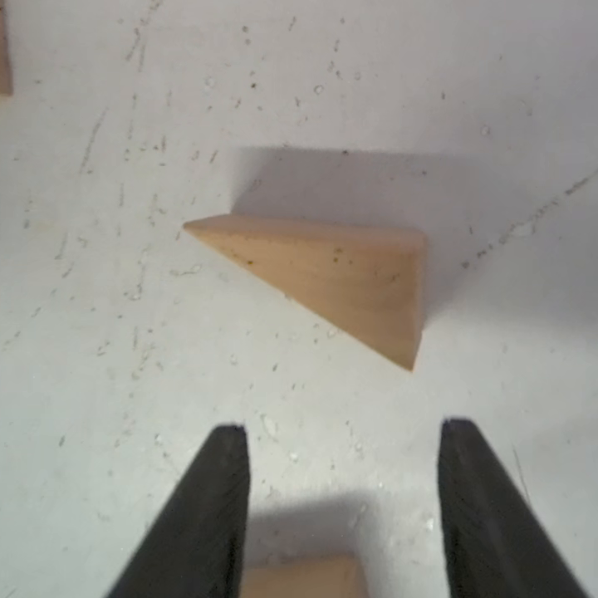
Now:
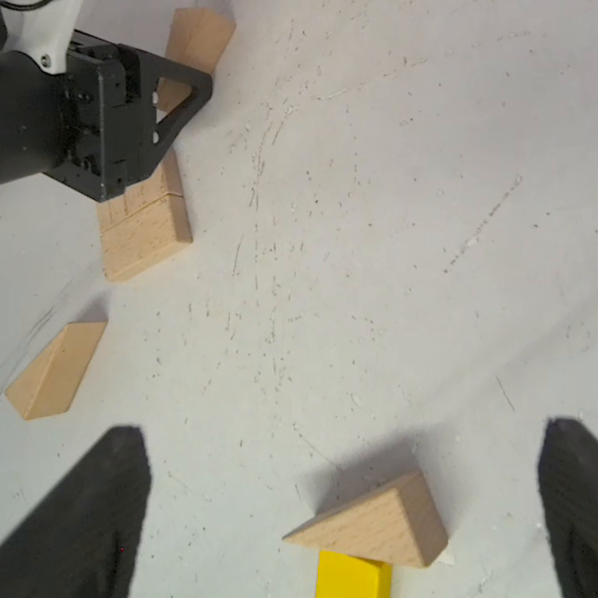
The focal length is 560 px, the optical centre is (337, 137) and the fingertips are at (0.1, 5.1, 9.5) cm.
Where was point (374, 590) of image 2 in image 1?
out of view
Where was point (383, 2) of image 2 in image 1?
out of view
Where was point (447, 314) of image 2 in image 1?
[453, 334]
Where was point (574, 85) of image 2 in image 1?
out of view
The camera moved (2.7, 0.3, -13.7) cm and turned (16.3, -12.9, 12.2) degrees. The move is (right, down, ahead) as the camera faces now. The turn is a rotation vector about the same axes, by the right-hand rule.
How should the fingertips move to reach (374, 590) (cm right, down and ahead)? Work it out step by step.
In image 1: out of view, so can't triangulate
Depth by eye ≈ 23.7 cm
Right of the camera ≈ 1.6 cm
Down from the camera ≈ 17.9 cm
From the fingertips = (right, down, depth) - fingertips = (1.6, 17.9, 23.7) - (0.1, 5.1, 9.5) = (1.5, 12.8, 14.2) cm
Would the fingertips close on that exact spot? no
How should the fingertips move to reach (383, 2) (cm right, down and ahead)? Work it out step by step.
In image 1: out of view, so can't triangulate
Depth by eye ≈ 31.9 cm
Right of the camera ≈ 2.6 cm
Down from the camera ≈ -7.2 cm
From the fingertips = (right, down, depth) - fingertips = (2.6, -7.2, 31.9) - (0.1, 5.1, 9.5) = (2.5, -12.3, 22.4) cm
Would the fingertips close on that exact spot? no
